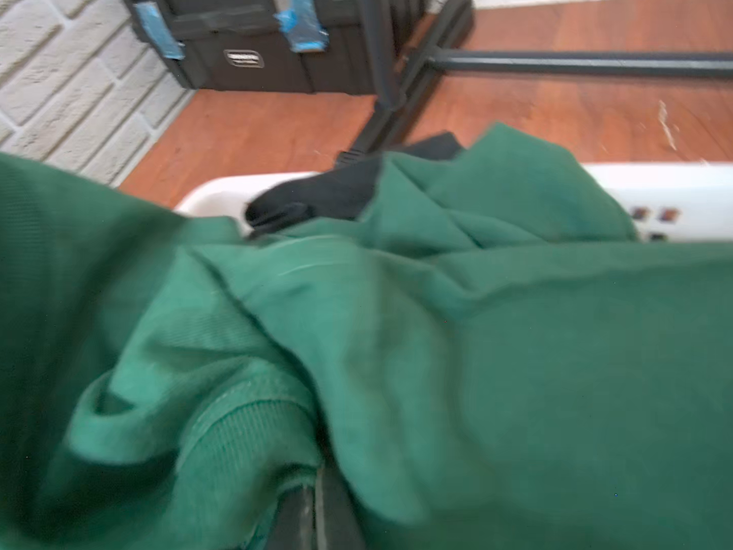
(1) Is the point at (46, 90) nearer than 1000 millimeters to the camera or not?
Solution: Yes
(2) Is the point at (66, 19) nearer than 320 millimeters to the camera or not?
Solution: No
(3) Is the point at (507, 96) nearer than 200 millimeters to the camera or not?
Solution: No
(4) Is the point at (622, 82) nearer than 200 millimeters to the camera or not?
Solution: No
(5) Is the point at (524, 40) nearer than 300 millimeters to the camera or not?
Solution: No
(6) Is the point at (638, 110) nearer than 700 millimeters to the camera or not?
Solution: Yes
